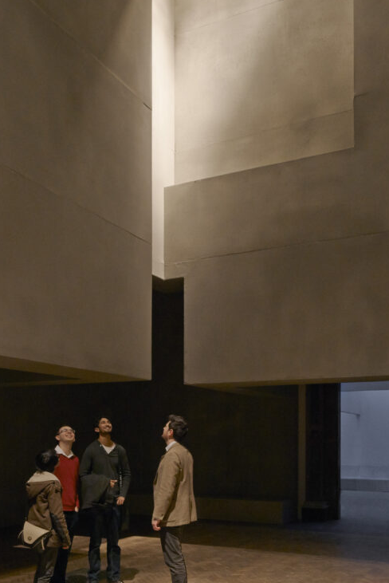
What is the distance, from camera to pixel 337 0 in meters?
9.21

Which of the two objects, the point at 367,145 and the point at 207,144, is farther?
the point at 207,144

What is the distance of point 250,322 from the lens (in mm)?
8712

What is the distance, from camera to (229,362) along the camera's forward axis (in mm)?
8849

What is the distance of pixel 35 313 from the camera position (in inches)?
269

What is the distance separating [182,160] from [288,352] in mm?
3269

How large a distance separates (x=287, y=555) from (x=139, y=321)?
3423 millimetres

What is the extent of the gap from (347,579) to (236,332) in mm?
2846

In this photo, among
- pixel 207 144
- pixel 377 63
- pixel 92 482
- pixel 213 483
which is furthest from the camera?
pixel 213 483

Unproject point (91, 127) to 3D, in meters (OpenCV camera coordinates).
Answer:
(-1.12, -1.78, 7.82)

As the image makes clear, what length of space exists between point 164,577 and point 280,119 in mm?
5603

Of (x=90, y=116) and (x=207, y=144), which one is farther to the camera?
(x=207, y=144)

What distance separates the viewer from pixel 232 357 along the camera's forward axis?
884cm

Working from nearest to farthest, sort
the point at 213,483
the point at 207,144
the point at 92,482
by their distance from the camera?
the point at 92,482
the point at 207,144
the point at 213,483

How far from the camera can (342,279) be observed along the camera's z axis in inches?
322

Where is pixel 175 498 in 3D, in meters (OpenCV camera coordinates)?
(-0.15, 1.68, 6.15)

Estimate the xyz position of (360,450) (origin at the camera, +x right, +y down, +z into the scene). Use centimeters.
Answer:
(512, 486, 2319)

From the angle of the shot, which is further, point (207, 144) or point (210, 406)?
point (210, 406)

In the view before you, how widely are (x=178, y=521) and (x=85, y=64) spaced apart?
4.72 metres

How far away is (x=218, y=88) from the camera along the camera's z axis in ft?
32.7

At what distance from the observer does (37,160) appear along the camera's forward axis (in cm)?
692

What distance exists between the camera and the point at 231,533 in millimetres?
11135

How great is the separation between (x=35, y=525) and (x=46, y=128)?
11.9 feet
